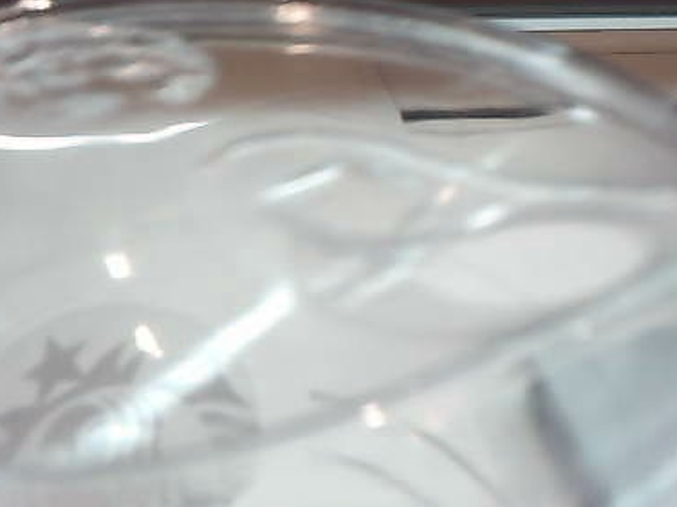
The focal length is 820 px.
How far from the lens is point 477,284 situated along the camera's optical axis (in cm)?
32.7

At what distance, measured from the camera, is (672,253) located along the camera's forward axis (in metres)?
0.345

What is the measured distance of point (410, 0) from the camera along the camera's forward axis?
0.534 metres

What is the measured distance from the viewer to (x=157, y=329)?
29.9 centimetres

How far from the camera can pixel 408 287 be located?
0.324 meters

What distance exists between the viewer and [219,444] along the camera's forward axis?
247mm

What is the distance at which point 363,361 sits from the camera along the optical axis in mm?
286

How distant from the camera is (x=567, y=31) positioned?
563 millimetres

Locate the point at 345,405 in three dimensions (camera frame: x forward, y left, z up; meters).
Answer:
(0.265, -0.002, -0.049)

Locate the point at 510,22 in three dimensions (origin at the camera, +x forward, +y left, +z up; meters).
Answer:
(0.564, -0.117, 0.158)

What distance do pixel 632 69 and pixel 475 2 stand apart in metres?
0.110

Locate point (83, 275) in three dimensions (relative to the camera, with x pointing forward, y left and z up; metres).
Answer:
(0.327, 0.102, -0.009)

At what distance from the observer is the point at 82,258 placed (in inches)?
13.22
